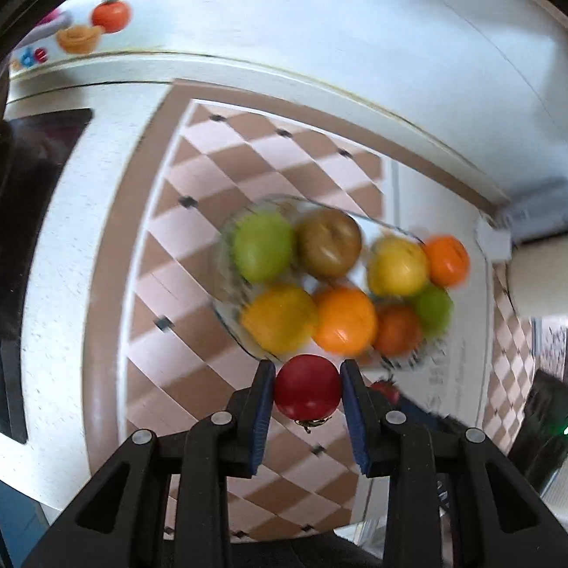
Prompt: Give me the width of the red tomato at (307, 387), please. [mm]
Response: 31 millimeters or so.

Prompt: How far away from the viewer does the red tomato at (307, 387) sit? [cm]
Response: The red tomato at (307, 387) sits about 10.9 centimeters away.

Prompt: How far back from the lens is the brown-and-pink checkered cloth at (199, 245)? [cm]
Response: Depth: 24.4 centimeters.

